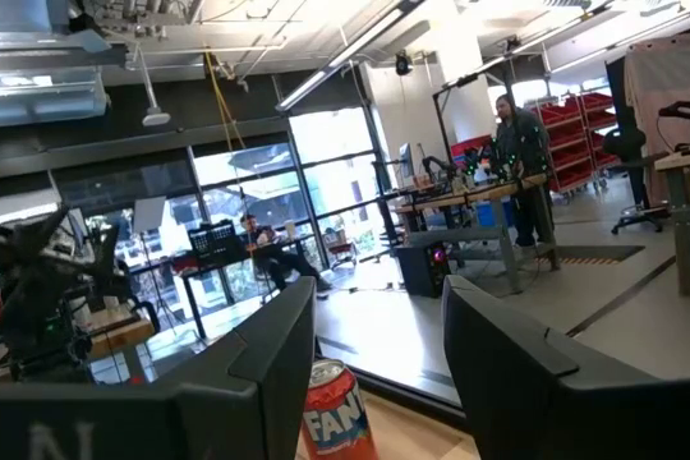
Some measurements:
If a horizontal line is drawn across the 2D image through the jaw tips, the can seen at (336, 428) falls below it.
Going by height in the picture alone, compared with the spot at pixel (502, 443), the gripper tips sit higher.
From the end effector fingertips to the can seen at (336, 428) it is 11.6 in.
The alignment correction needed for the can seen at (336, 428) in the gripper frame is 0.8 in to the left and 9.1 in down.
